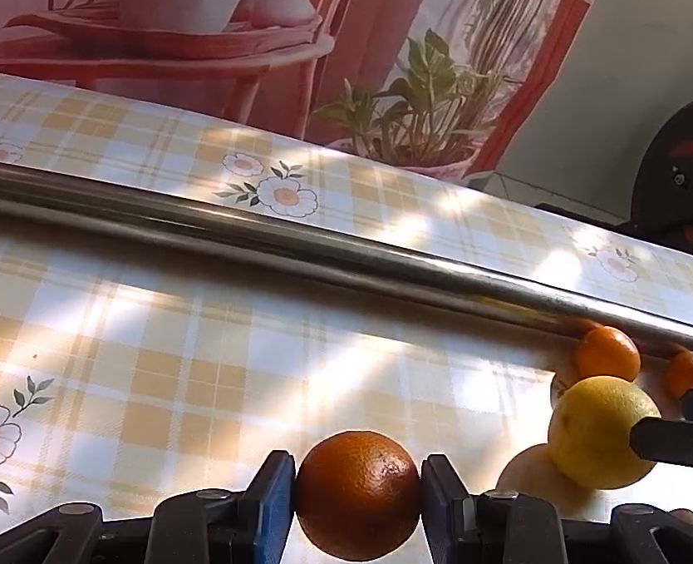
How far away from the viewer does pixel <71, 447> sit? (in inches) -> 8.6 inches
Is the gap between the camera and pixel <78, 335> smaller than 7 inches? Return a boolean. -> false
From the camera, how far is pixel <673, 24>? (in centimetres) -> 125.7 centimetres
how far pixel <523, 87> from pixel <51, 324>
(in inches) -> 35.2 inches
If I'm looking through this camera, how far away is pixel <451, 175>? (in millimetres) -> 1023 millimetres
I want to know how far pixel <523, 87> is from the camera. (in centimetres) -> 96.7 centimetres
